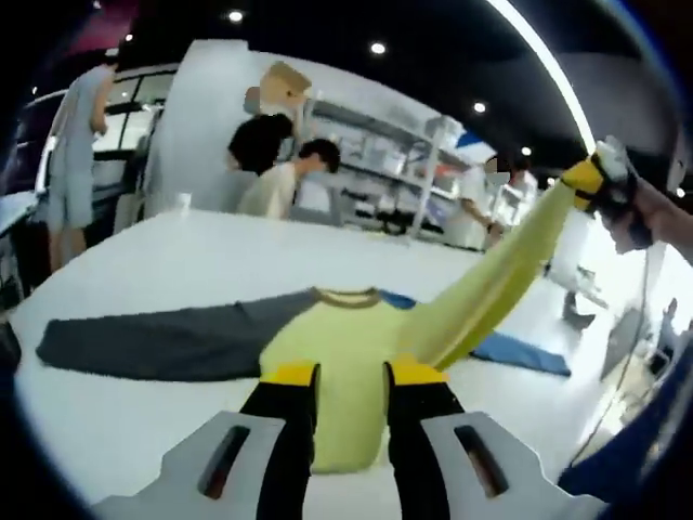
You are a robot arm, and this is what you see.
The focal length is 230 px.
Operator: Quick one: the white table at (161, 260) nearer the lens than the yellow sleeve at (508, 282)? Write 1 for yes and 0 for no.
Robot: 0
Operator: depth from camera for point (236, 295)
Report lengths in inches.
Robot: roughly 13.1in
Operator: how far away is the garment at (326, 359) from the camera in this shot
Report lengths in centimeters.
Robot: roughly 24.5cm
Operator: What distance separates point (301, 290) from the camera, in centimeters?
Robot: roughly 39.5cm
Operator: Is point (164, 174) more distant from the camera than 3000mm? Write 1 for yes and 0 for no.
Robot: 0
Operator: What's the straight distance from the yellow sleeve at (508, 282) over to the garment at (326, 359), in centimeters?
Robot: roughly 20.6cm
